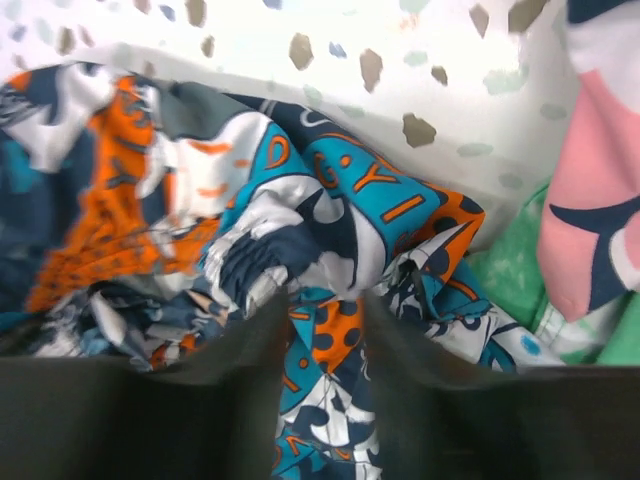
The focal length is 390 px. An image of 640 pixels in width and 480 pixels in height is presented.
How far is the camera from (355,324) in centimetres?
22.7

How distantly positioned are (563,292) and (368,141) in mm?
121

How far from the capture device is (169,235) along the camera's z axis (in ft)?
0.760

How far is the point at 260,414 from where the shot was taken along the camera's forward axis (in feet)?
0.231

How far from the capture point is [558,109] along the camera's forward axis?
0.591 feet

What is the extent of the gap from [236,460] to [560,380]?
52 mm

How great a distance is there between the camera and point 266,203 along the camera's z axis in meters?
0.177

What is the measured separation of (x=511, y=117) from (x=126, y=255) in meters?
0.225

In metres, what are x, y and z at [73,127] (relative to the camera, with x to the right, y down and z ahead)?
(-0.139, -0.065, 0.212)

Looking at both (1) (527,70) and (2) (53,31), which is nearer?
(1) (527,70)

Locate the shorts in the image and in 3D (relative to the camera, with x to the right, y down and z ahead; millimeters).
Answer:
(300, 230), at (-12, -7, 165)

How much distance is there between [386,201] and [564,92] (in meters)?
0.099

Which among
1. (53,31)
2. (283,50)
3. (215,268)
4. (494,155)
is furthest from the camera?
(53,31)

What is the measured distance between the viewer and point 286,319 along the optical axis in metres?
0.108

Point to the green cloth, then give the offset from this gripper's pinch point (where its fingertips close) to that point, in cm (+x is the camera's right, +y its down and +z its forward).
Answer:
(510, 280), offset (8.9, -0.2, 3.8)

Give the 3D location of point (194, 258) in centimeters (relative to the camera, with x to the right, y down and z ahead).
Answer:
(-7.6, 0.7, 22.3)

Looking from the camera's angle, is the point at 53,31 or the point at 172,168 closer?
the point at 172,168

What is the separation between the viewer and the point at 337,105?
0.708ft

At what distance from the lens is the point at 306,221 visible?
0.596ft
